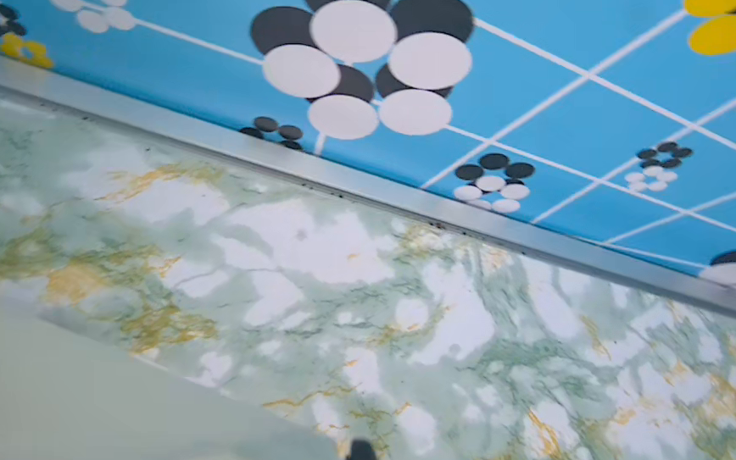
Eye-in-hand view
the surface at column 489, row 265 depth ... 20.2 inches
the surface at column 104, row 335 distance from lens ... 14.2 inches
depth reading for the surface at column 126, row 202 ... 15.3 inches
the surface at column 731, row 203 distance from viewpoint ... 19.9 inches
